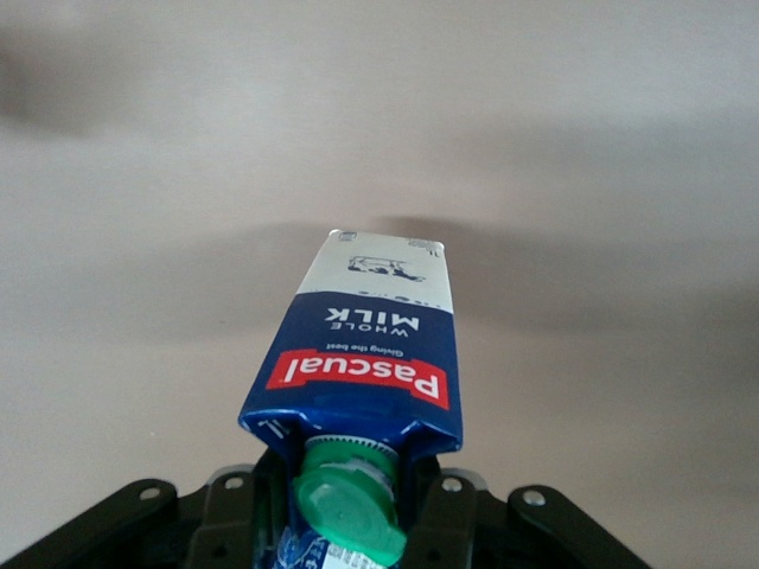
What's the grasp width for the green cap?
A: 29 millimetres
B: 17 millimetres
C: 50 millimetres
A
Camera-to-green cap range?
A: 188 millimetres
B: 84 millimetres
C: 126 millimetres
C
